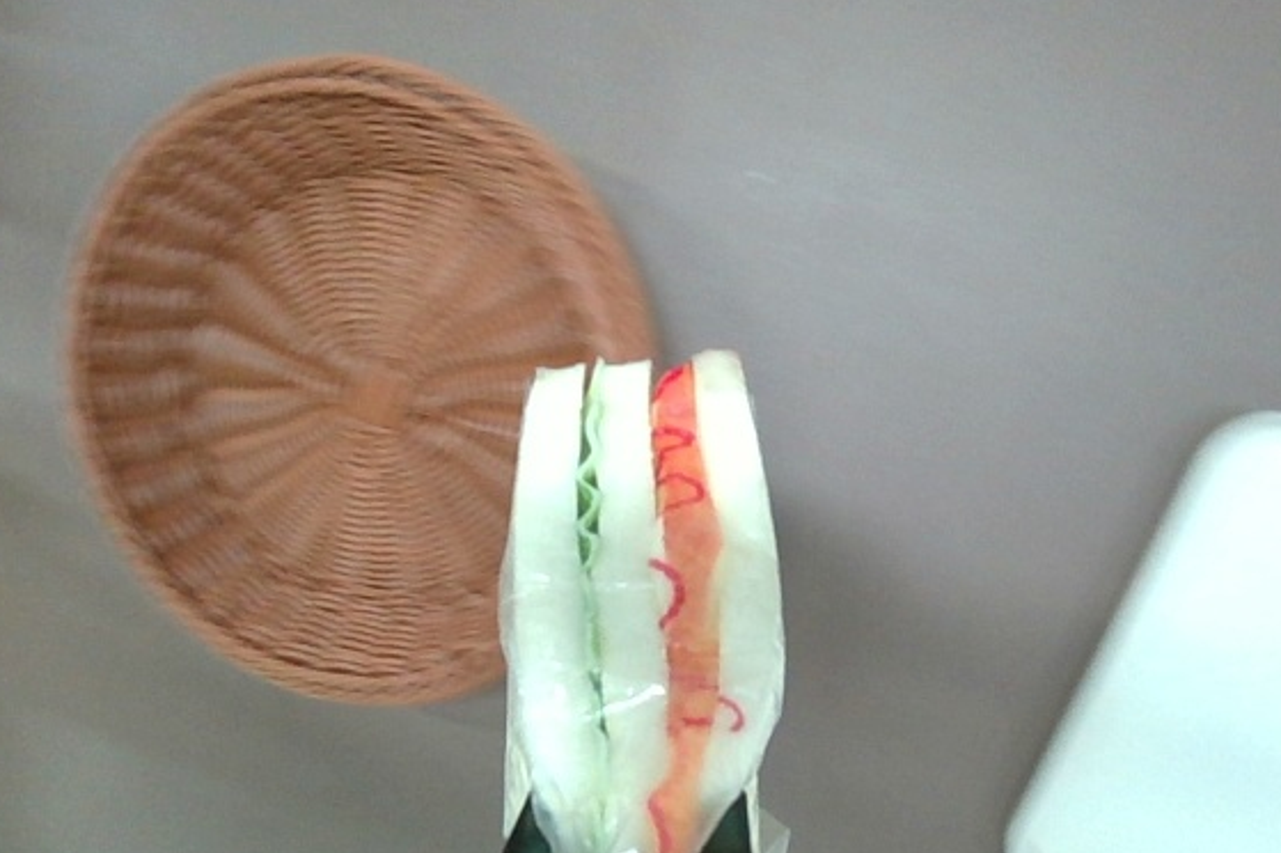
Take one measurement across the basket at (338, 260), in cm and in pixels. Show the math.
True size ~ 28.9 cm
Edges: (206, 639), (464, 88)
Size in the image = sqrt((464 - 206)**2 + (639 - 88)**2) = 608 px
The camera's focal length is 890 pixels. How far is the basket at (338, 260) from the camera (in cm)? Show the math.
Depth = focal length * true size / size in the image = 890 * 28.9 / 608 = 42.3 cm
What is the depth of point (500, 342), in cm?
43.6
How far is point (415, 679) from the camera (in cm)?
43.1
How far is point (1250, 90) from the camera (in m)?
0.386
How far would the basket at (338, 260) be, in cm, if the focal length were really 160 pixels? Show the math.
Depth = focal length * true size / size in the image = 160 * 28.9 / 608 = 7.6 cm
